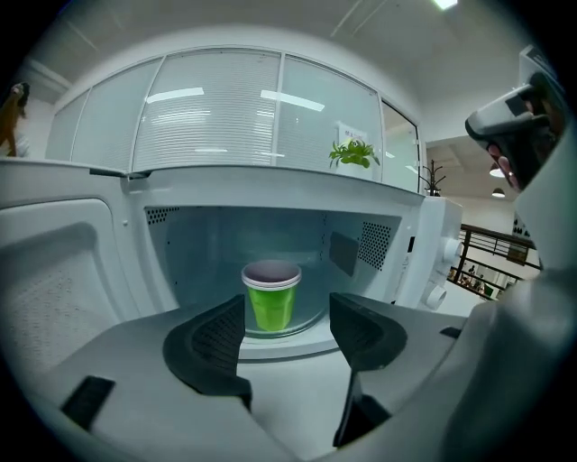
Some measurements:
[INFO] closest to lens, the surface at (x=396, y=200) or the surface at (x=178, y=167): the surface at (x=178, y=167)
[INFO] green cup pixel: (x=270, y=295)
